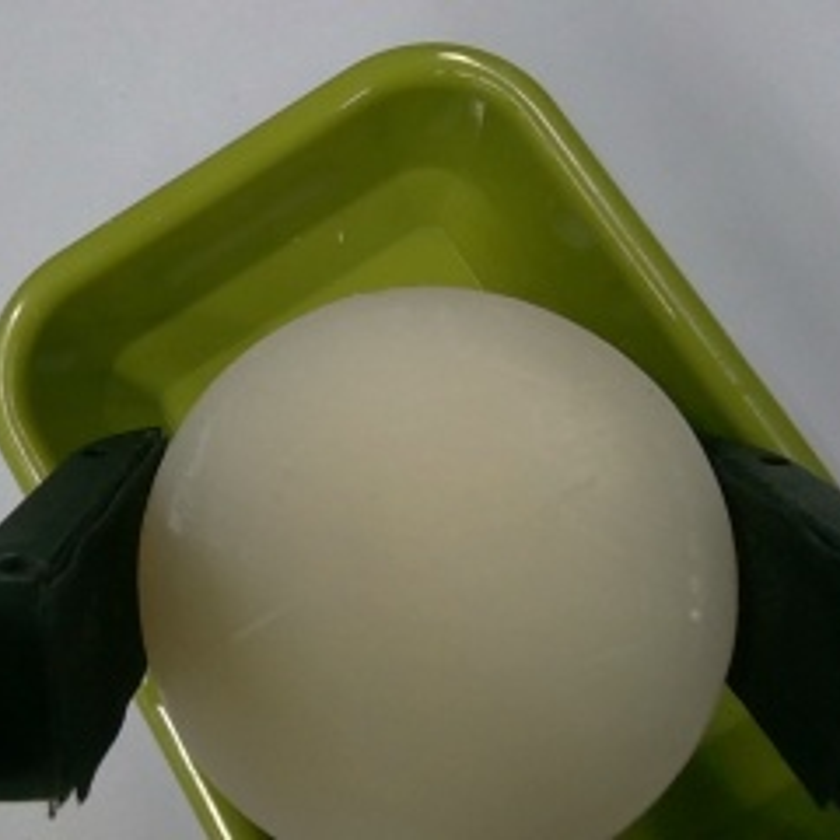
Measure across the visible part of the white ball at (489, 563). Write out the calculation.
Physical span ≈ 6.2 cm
Edge pixels: (141, 563), (733, 563)
Span in the image = 733 - 141 = 592 px
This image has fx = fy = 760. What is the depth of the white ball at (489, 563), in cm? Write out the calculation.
Depth = focal length × physical span / span in the image = 760 × 6.2 / 592 = 8.0 cm
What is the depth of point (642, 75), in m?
0.14
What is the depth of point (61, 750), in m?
0.07
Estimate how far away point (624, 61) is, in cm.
14.2
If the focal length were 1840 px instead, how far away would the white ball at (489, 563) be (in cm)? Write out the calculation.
Depth = focal length × physical span / span in the image = 1840 × 6.2 / 592 = 19.3 cm
